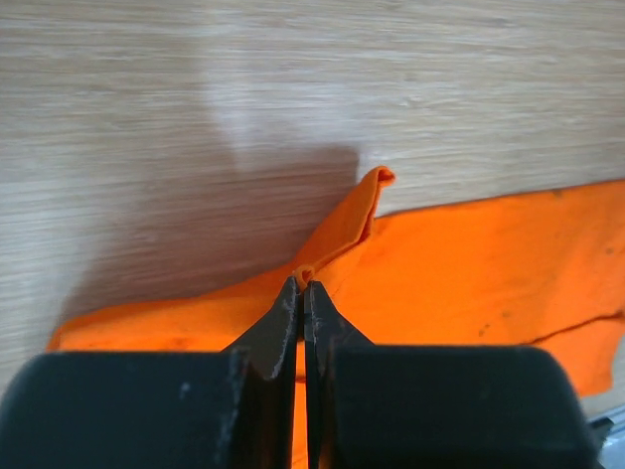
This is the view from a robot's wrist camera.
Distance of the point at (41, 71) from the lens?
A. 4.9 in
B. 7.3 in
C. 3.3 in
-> B
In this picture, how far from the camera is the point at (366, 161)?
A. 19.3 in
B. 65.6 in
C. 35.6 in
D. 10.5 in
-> D
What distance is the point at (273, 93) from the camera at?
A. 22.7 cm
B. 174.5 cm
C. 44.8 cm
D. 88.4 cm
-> A
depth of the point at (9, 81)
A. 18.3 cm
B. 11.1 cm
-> A
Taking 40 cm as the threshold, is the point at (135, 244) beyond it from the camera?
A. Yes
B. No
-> B
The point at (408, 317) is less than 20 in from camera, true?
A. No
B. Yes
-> B
